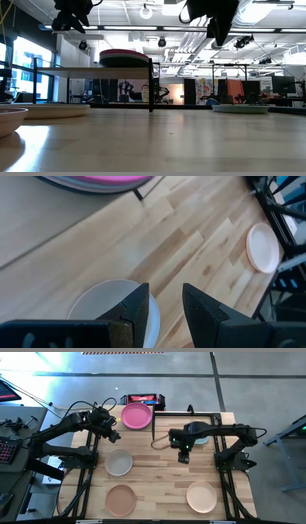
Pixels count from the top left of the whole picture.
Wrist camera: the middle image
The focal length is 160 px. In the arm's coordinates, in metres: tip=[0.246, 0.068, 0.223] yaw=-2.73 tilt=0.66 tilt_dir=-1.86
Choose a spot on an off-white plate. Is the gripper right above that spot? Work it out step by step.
Off-white plate: pixel (103, 300)
Going straight down, the gripper lands at: (108, 287)
Gap right in the image ≈ -0.008 m
Gap up in the image ≈ -0.028 m
Image right, in the arm's axes = (cos(yaw), sin(yaw)) = (cos(-2.73), sin(-2.73)) = (-0.916, -0.400)
Image up, in the arm's axes = (-sin(yaw), cos(yaw)) = (0.400, -0.916)
Move = gap right × image right + gap up × image up = -0.008 × (-0.916, -0.400) + (-0.028) × (0.400, -0.916) = (-0.004, 0.029) m
Goal = tip + move = (0.246, 0.068) + (-0.004, 0.029) = (0.242, 0.097) m
Length of the move = √((-0.004)² + 0.029²) = 0.029 m
Lined up (within 0.02 m)? 0.029 ≥ 0.02, so no
